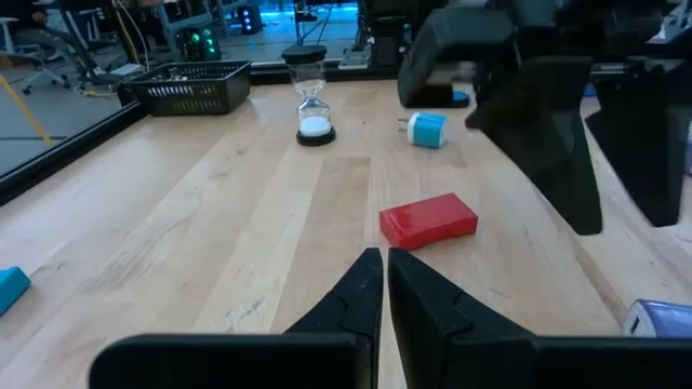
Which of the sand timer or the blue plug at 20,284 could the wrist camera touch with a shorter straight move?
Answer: the blue plug
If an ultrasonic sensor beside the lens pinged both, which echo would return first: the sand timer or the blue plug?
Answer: the blue plug
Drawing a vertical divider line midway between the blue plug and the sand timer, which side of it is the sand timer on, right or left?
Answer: right
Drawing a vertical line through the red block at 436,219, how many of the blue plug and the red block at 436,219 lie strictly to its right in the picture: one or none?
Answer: none
